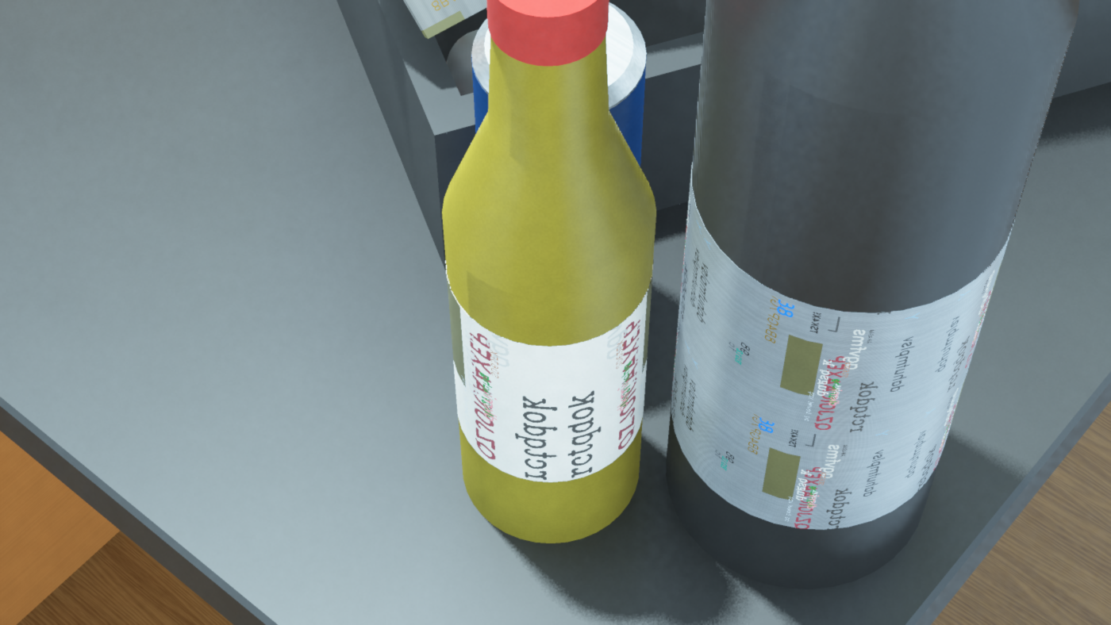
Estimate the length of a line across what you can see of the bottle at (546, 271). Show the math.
Physical span ≈ 5.8 cm
Edges: (447, 271), (652, 271)
Span in the image = 652 - 447 = 205 px
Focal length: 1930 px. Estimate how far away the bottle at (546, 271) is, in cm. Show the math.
Depth = focal length × physical span / span in the image = 1930 × 5.8 / 205 = 54.6 cm
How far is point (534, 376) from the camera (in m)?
0.555
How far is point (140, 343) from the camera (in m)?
0.683
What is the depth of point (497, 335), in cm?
54.5
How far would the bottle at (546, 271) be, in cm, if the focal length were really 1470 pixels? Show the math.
Depth = focal length × physical span / span in the image = 1470 × 5.8 / 205 = 41.6 cm
